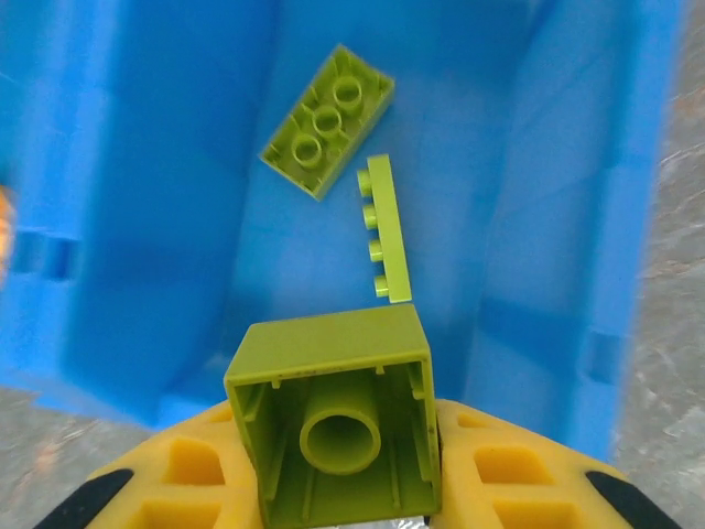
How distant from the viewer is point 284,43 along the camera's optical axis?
221 mm

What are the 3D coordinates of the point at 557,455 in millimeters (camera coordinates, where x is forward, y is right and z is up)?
(67, 32, -31)

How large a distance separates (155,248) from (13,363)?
52 mm

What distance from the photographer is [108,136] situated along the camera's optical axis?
11.8 centimetres

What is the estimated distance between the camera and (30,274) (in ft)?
0.38

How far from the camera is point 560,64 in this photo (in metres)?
0.15

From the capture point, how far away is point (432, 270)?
213 millimetres

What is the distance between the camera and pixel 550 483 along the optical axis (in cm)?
6.1

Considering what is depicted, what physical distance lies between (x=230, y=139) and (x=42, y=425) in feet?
0.61

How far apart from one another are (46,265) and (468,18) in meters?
0.21

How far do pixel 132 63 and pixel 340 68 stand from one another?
0.332 ft

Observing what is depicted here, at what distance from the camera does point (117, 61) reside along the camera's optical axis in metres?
0.12

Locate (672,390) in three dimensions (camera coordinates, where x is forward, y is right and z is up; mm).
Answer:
(208, 154, -63)

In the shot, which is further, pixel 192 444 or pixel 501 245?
pixel 501 245

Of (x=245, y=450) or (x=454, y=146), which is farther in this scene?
(x=454, y=146)

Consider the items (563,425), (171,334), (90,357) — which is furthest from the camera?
(171,334)

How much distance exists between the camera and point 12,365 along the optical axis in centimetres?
11.6

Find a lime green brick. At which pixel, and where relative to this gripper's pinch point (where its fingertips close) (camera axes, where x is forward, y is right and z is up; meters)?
[336,424], offset (-0.012, -0.004, 0.004)
